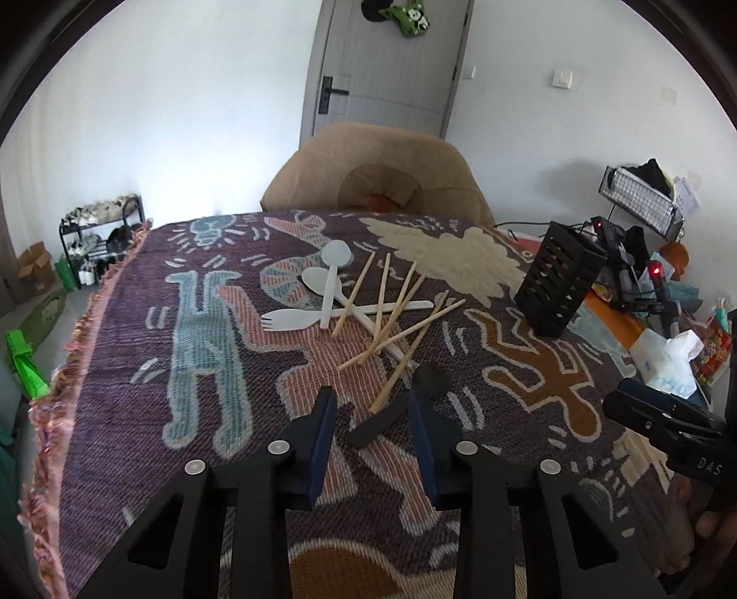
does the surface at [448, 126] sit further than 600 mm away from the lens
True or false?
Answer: True
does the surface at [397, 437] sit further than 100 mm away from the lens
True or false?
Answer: True
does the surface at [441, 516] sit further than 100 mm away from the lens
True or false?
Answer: True
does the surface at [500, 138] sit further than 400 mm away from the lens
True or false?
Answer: True
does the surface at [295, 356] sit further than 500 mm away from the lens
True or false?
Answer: False
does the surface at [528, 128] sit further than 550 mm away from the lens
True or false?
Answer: True
